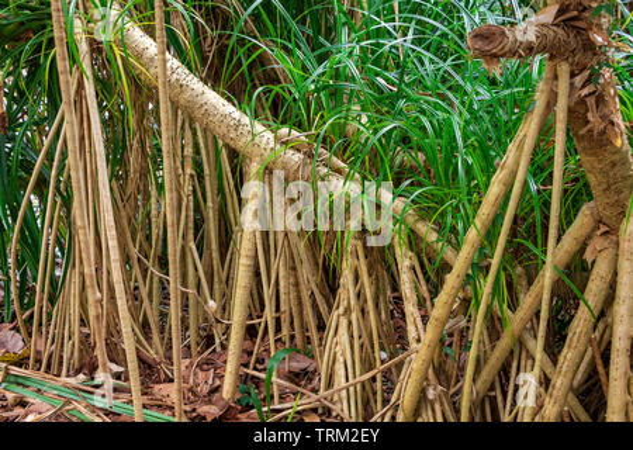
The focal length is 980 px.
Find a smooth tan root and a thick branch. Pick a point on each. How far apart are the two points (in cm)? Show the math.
Smooth tan root: pixel (554, 220), depth ≈ 342.0 cm
Thick branch: pixel (533, 42), depth ≈ 330.1 cm
Offset across the image ≈ 60.4 cm
Depth offset = 342.0 - 330.1 = 11.9 cm
Straight-line distance = √(offset across the image² + depth offset²) = √(60.4² + 11.9²) = 61.6 cm
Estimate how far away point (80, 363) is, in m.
5.108
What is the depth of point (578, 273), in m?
4.259
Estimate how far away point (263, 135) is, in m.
4.534
